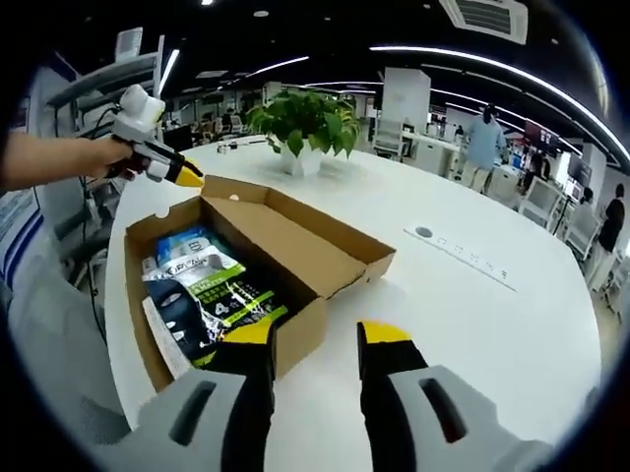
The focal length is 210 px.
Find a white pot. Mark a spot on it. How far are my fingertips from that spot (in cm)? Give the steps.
Where the fingertips would meet: pixel (333, 317), depth ≈ 12.8 cm
White pot: pixel (307, 164), depth ≈ 66.7 cm
Ahead = object depth - fingertip depth = 66.7 - 12.8 = 53.9 cm
Right of the fingertips ≈ -3.9 cm
Down from the fingertips ≈ -28.2 cm
Straight-line distance = √(ahead² + right² + down²) = √(53.9² + (-3.9)² + (-28.2)²) = 61.0 cm
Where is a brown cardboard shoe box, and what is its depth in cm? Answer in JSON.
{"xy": [309, 253], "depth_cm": 25.7}
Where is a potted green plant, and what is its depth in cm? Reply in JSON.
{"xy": [307, 123], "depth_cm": 54.7}
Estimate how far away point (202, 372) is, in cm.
5.6
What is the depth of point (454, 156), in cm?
237.0
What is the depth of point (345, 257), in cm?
29.9
